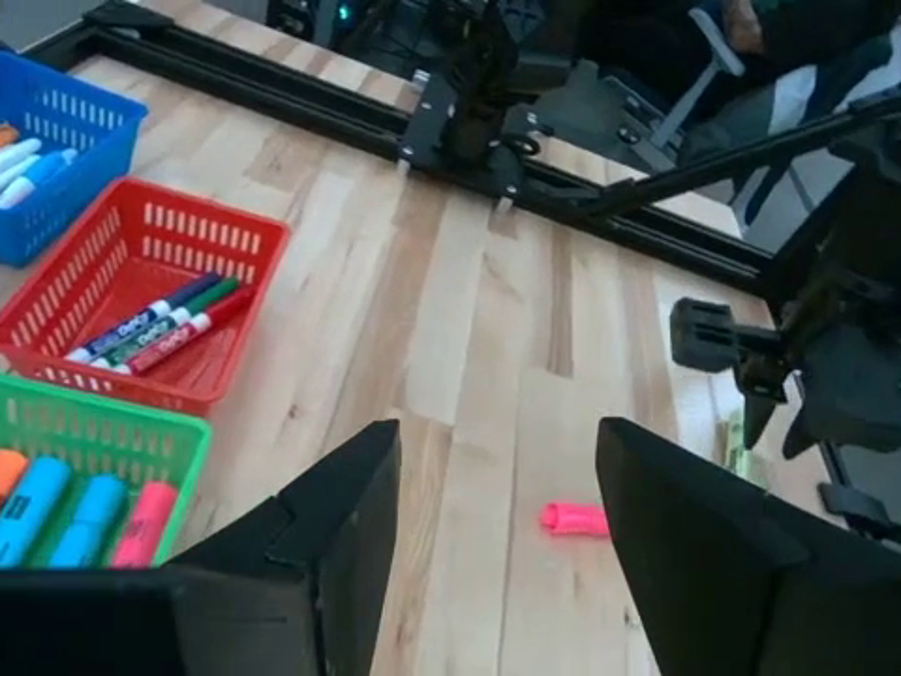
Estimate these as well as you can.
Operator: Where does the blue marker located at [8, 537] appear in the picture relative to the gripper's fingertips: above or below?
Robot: Below
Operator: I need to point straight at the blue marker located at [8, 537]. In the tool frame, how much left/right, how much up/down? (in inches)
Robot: Left: 8.0 inches, down: 4.5 inches
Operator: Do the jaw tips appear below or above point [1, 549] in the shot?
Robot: Above
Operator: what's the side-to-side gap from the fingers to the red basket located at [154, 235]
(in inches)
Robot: Left: 8.2 inches
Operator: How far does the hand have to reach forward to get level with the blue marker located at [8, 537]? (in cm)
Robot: 12.1 centimeters
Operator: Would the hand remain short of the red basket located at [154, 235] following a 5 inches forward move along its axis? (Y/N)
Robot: Y
